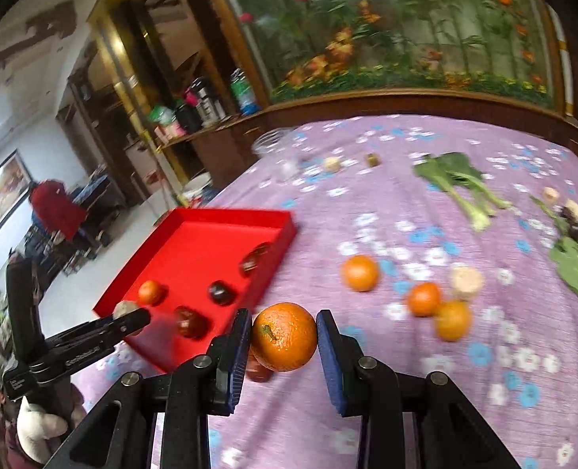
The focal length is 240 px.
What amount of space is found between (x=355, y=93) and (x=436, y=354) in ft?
4.14

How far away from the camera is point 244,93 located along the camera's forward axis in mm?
1312

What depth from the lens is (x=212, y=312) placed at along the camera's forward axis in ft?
0.84

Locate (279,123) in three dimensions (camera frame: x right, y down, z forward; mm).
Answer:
(-54, -699, 1409)

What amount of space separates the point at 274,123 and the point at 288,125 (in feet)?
0.33

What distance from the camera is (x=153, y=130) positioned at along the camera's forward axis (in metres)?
1.74

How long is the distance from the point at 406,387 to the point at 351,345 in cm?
2.8

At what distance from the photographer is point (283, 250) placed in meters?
0.29

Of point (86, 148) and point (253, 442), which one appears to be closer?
point (253, 442)

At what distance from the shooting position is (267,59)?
3.955 feet

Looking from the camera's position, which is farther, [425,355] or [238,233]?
[238,233]

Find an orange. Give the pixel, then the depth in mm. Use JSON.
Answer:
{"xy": [286, 336], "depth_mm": 103}

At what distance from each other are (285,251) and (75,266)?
3.93 meters

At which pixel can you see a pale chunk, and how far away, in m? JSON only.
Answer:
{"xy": [466, 281], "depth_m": 0.170}

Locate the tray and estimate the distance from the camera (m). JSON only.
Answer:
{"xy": [222, 216], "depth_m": 0.366}

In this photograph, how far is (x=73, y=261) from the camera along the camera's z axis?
254.8 centimetres

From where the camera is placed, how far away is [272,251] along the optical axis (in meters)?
0.27

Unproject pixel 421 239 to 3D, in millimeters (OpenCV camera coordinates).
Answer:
(151, 3, 248)

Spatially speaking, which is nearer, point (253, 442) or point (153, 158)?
point (253, 442)

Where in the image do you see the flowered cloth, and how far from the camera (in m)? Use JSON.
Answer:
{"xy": [457, 365], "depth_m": 0.139}

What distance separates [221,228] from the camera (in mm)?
373
